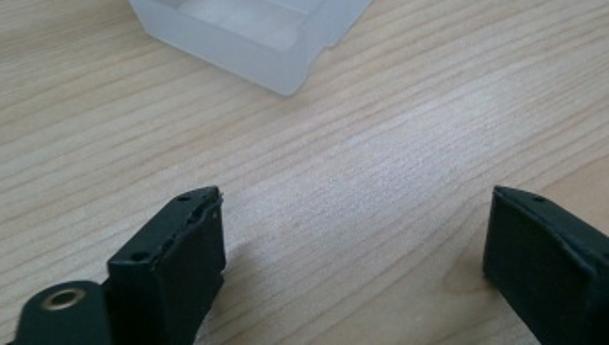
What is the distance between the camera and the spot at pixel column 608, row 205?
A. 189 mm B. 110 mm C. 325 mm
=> B
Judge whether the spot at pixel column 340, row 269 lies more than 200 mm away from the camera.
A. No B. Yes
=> A
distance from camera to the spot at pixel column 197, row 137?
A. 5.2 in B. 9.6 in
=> A
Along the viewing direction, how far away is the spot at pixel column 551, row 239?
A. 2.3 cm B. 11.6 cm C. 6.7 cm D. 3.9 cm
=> C
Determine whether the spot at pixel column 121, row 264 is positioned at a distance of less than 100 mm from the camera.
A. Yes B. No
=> A
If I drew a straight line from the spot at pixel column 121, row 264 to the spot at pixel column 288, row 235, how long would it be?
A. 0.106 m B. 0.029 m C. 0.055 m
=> C
